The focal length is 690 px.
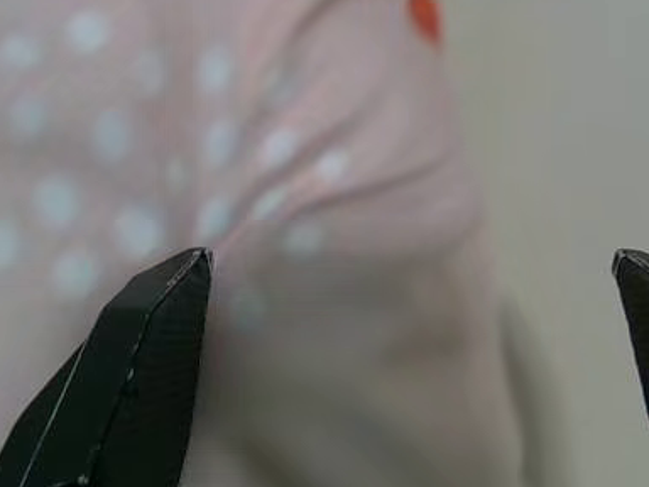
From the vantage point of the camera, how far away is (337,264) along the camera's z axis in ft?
0.390

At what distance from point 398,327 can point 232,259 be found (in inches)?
1.25

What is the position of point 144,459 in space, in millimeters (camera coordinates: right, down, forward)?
(-21, 25, 83)

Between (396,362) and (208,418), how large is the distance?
0.033 m

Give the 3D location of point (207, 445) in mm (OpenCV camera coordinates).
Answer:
(-19, 32, 114)

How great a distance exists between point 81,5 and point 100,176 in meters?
0.030

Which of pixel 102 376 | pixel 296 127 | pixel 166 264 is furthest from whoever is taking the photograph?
pixel 296 127

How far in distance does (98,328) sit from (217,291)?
0.097ft

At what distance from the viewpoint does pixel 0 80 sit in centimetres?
10.7

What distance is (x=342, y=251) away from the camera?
4.71 inches

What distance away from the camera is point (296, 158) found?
121 mm

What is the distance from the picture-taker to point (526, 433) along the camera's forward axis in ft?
0.542

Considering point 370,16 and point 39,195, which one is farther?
point 370,16

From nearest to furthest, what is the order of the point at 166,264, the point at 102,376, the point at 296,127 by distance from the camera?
the point at 102,376
the point at 166,264
the point at 296,127

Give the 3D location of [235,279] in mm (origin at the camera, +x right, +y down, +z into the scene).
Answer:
(-15, 6, 115)

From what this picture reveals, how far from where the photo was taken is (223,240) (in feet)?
0.383

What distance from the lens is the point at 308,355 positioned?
117 millimetres

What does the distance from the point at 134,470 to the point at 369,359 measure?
49 millimetres

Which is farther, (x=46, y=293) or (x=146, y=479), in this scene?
(x=46, y=293)

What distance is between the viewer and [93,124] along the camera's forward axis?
0.111 meters

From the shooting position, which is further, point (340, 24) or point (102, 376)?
point (340, 24)

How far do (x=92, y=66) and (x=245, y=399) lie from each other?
6.0 cm

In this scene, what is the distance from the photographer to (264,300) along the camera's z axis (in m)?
0.116
